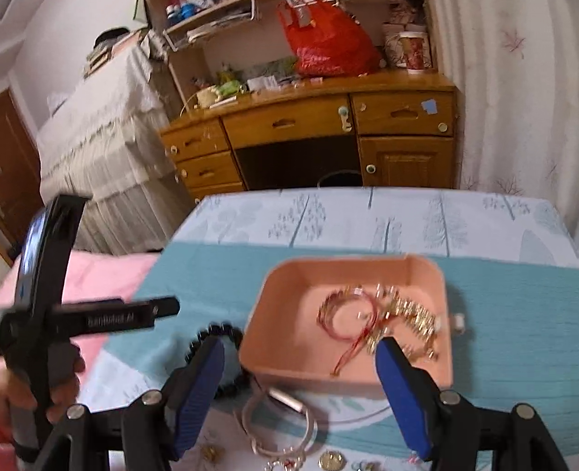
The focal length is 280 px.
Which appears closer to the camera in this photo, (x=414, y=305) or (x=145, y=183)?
(x=414, y=305)

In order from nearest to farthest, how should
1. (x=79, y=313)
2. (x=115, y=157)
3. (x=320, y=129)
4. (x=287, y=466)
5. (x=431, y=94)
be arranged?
1. (x=79, y=313)
2. (x=287, y=466)
3. (x=431, y=94)
4. (x=320, y=129)
5. (x=115, y=157)

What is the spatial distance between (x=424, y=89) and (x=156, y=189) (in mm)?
1202

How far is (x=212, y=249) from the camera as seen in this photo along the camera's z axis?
429 mm

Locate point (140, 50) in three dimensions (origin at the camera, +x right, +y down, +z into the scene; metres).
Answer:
(-0.715, -0.913, 0.997)

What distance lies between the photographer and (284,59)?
124.2cm

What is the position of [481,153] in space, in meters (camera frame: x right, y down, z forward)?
(0.480, -0.223, 0.573)

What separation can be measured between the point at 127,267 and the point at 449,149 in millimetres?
1070

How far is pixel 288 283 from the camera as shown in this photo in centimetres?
30.4

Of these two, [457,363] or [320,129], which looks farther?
[320,129]

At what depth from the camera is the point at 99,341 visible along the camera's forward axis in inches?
19.79

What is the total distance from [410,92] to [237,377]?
881mm

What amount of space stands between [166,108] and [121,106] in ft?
0.773

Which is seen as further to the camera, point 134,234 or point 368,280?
point 134,234

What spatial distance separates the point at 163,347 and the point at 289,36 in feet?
3.573

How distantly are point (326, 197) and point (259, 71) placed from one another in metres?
1.205

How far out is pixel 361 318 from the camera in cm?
26.8

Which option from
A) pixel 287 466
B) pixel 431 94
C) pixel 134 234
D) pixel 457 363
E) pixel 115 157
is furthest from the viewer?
pixel 134 234

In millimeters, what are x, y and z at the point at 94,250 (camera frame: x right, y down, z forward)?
(-1446, 67, 1726)

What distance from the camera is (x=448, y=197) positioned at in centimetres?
37.9

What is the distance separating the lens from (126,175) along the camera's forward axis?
3.918 feet

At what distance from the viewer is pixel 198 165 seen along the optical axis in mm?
1184

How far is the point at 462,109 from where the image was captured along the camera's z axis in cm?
69.4
